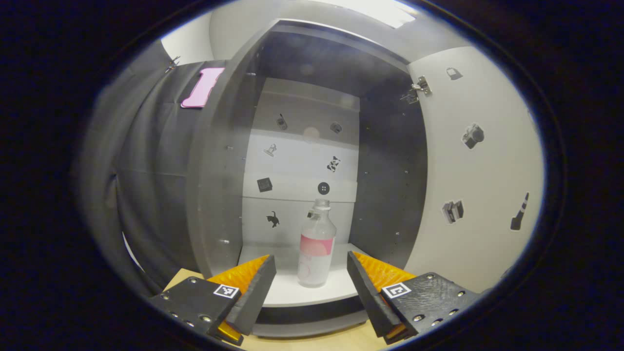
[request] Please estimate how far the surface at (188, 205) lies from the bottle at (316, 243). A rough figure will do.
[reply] 0.20 m.
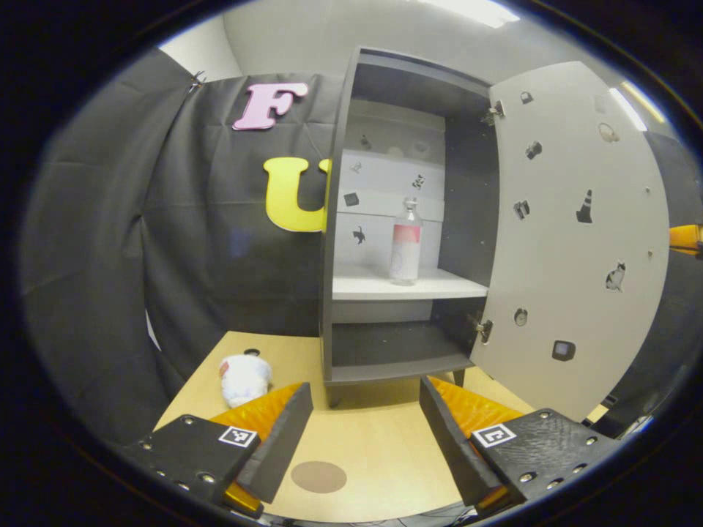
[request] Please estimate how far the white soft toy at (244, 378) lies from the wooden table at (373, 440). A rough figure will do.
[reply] 0.33 m.
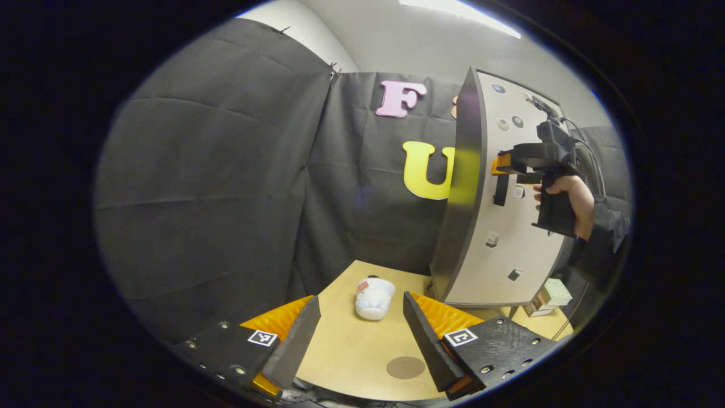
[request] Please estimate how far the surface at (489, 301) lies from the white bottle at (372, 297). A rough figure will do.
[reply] 0.39 m.
